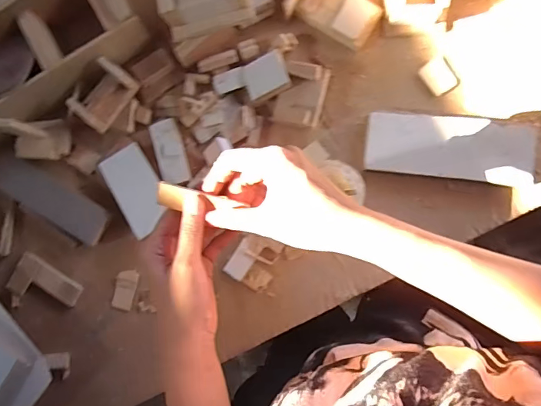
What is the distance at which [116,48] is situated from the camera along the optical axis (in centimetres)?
51.9

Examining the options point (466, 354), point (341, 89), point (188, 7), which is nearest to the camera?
point (466, 354)

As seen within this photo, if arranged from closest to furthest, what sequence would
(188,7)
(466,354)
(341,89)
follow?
1. (466,354)
2. (188,7)
3. (341,89)

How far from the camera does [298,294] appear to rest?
0.527 metres

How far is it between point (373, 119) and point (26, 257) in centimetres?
46.3

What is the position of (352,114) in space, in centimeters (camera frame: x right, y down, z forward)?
(10.0, -10.7, 53.9)

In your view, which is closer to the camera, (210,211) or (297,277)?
(210,211)

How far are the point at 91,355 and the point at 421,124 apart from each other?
498mm

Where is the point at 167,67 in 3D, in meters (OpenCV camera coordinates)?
(-0.127, -0.166, 0.543)

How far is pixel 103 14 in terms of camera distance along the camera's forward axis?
1.631ft

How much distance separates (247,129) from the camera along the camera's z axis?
21.01 inches

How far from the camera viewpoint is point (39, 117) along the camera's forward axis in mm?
528

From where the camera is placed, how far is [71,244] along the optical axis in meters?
0.540

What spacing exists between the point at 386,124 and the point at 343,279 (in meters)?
0.190

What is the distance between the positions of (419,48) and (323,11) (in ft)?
0.404

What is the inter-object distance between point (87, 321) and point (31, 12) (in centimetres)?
37.4

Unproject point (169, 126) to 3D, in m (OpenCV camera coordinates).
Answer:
(-0.125, -0.094, 0.539)

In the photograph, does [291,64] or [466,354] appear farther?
[291,64]

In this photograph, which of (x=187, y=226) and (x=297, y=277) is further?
(x=297, y=277)

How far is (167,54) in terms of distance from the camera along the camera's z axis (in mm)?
543

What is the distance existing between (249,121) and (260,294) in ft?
0.693

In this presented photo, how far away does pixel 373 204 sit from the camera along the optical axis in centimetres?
52.5

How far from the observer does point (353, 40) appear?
52.8 cm
